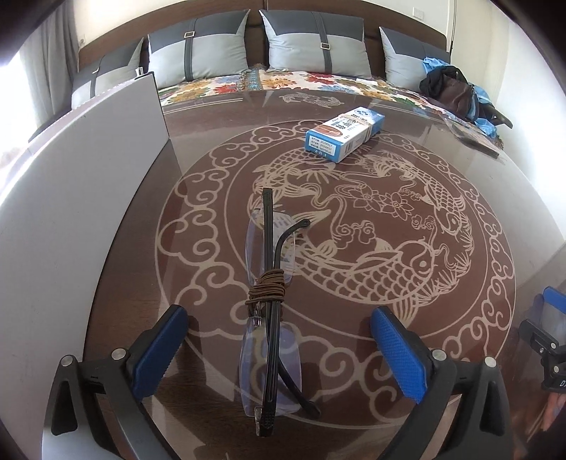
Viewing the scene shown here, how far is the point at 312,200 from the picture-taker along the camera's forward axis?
16.6 centimetres

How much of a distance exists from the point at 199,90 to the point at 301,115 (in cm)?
64.2

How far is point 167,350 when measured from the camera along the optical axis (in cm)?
8.3

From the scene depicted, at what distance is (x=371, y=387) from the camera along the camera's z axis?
0.089m

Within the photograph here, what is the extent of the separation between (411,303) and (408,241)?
1.97 inches

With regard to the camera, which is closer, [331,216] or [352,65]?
[331,216]

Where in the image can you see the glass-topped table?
(460, 247)

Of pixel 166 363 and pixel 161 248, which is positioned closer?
pixel 166 363

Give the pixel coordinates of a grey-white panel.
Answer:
(88,176)

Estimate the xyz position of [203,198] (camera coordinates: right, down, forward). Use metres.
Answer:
(-0.061, -0.039, 0.169)

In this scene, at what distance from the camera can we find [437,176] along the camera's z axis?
199 mm

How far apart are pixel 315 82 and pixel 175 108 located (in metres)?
0.595

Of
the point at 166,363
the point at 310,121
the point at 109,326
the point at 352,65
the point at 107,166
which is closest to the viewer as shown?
the point at 166,363

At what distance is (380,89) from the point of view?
0.719 m

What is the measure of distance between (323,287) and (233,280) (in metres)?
0.053

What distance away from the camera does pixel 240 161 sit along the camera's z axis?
20.0cm

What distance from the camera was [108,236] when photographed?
0.137 meters

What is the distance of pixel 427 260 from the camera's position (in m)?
0.133

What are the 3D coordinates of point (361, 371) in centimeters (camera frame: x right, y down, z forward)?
(4.4, 6.6, 9.5)
